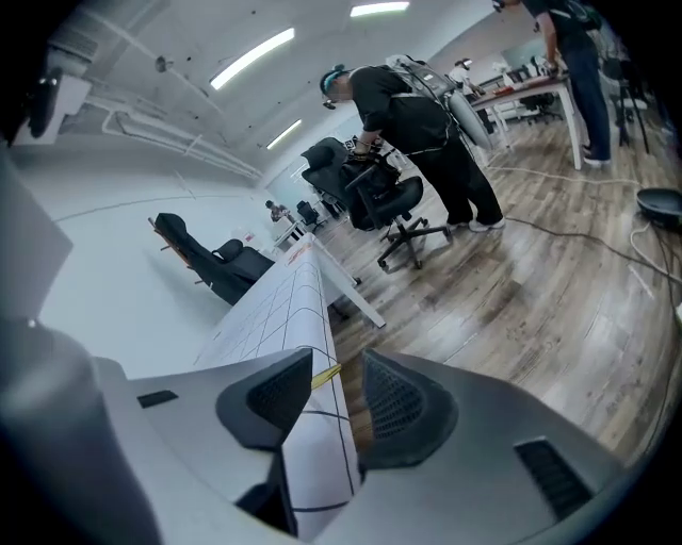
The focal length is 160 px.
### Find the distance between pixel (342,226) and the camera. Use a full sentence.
Looking through the camera, pixel (342,226) is about 3.47 m away.

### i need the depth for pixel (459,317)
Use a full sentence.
The estimated depth of pixel (459,317) from the camera is 0.69 m.

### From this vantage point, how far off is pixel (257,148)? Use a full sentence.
Relative to the camera, pixel (257,148) sits at a depth of 3.94 m.

